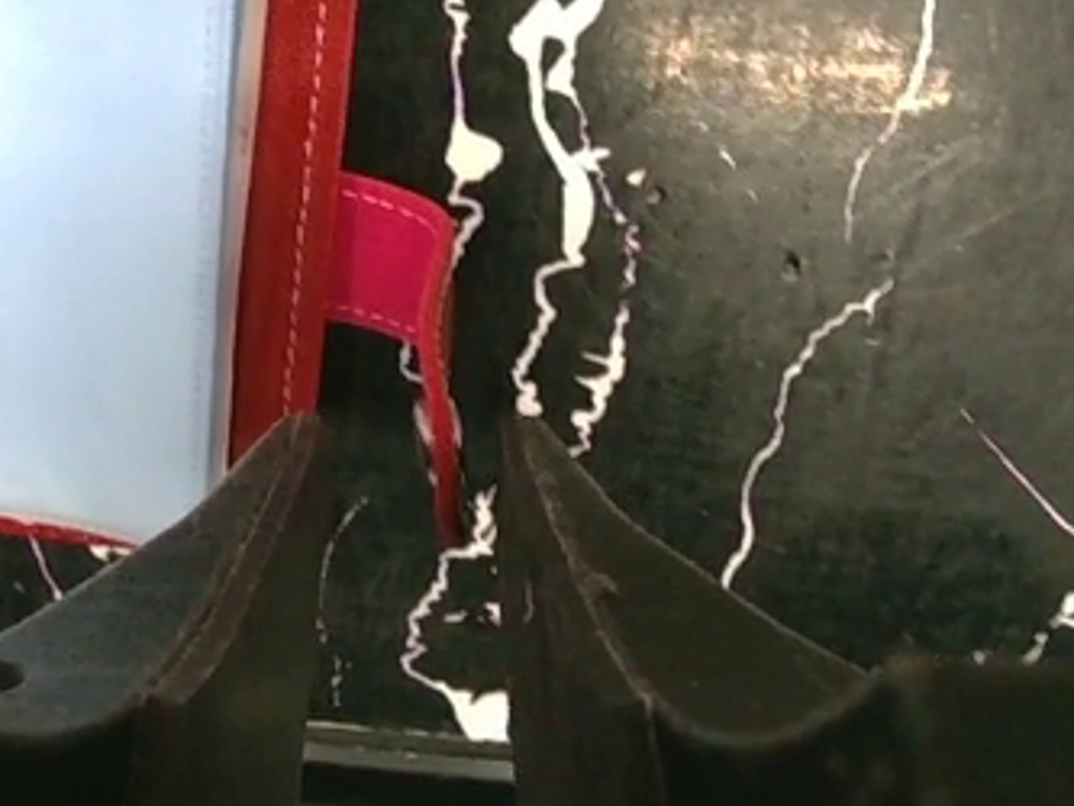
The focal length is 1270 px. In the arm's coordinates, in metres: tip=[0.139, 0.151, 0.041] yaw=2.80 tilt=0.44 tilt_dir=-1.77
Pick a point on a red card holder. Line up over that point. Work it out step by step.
Red card holder: pixel (343, 249)
Where the gripper would land: (423, 346)
Offset right in the picture: about -0.011 m
Offset up in the picture: about 0.013 m
Picture right, in the arm's axes = (cos(yaw), sin(yaw)) = (cos(2.80), sin(2.80)) = (-0.942, 0.335)
Picture up, in the arm's axes = (-sin(yaw), cos(yaw)) = (-0.335, -0.942)
Move = offset right * picture right + offset up * picture up = -0.011 * (-0.942, 0.335) + 0.013 * (-0.335, -0.942) = (0.006, -0.016) m
New position = tip + move = (0.139, 0.151) + (0.006, -0.016) = (0.145, 0.135) m
Distance to move = sqrt(0.006^2 + (-0.016)^2) = 0.017 m
Already lined up (within 0.02 m)? 0.017 < 0.02, so yes
